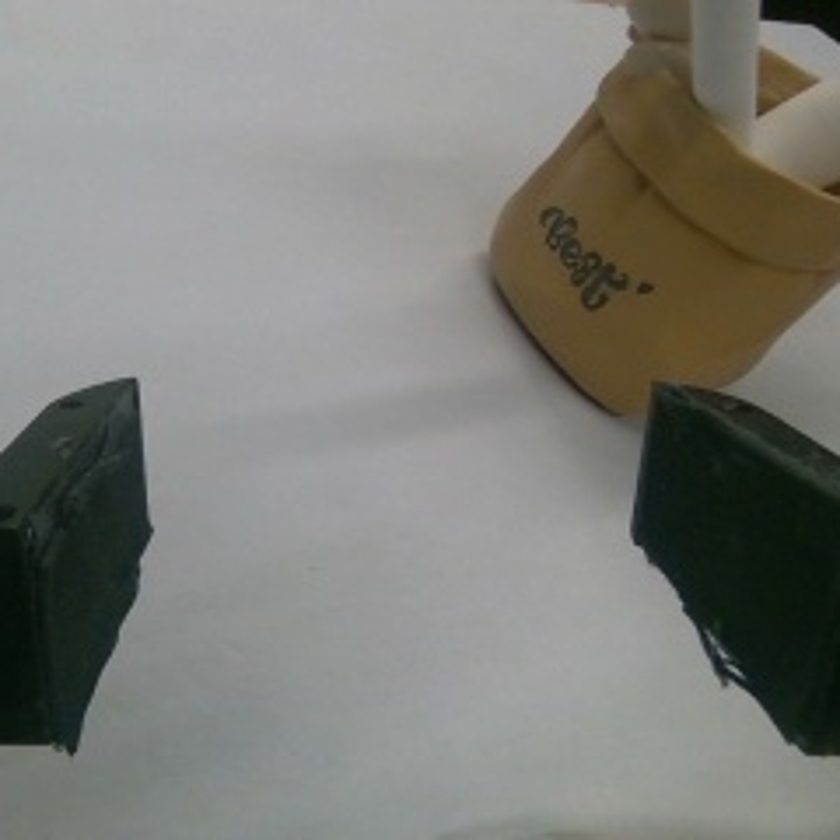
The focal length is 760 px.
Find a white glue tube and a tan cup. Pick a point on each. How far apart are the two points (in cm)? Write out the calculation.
White glue tube: at (715, 43), depth: about 15.6 cm
Tan cup: at (666, 253), depth: about 17.9 cm
Difference across the image: about 3.8 cm
Depth difference = 17.9 - 15.6 = 2.3 cm
Total distance = sqrt(difference across the image^2 + depth difference^2) = sqrt(3.8^2 + 2.3^2) = 4.4 cm
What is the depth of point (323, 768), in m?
0.13
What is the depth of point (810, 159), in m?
0.18
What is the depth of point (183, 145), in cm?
24.0
